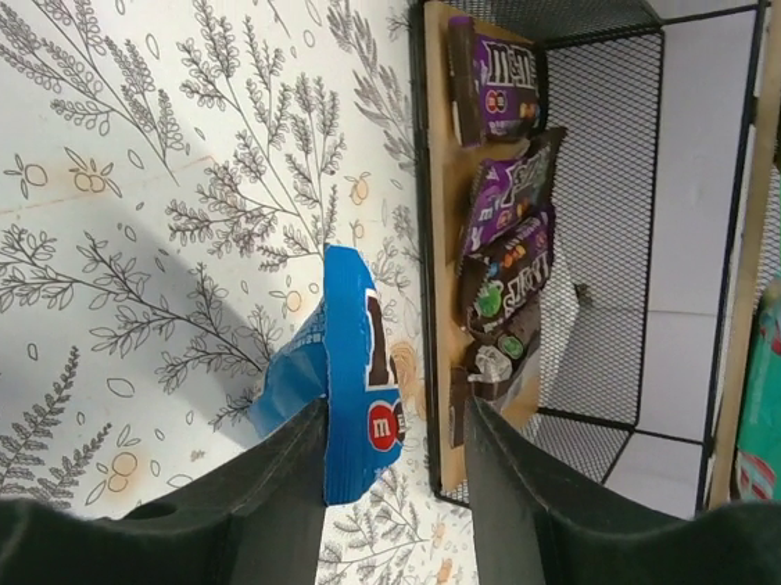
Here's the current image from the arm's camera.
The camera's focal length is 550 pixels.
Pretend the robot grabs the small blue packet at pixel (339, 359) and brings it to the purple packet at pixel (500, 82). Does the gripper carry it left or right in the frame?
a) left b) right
b
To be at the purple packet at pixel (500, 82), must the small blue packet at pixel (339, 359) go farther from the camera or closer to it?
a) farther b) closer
a
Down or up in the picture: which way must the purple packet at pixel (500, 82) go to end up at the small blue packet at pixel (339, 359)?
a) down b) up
a
